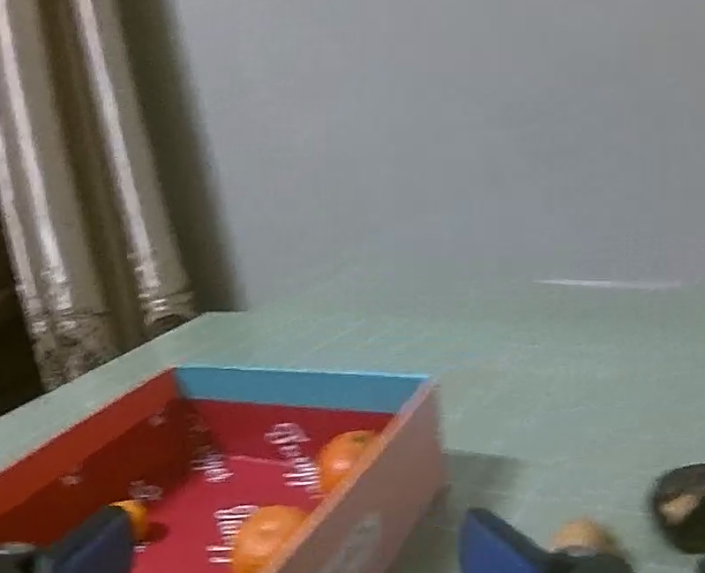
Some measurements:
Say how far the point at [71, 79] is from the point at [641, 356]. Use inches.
26.6
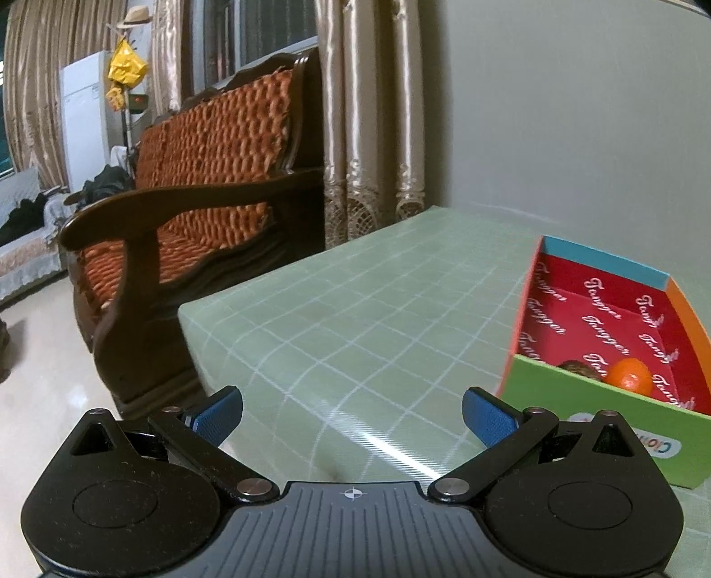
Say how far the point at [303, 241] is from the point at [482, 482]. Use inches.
30.5
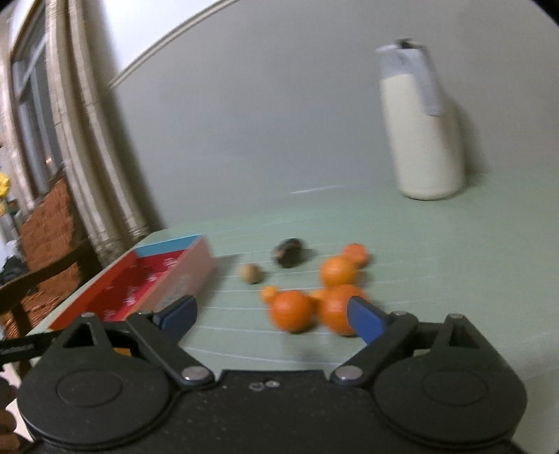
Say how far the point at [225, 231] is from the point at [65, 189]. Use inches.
29.9
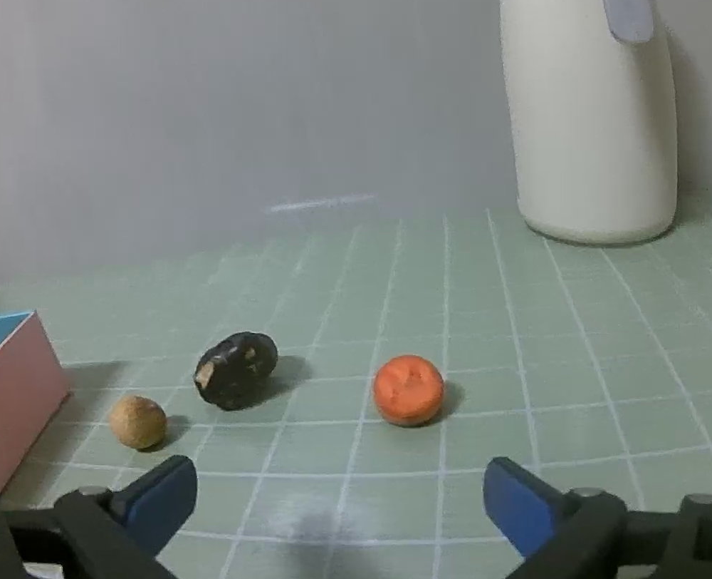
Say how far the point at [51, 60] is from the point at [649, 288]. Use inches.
24.4
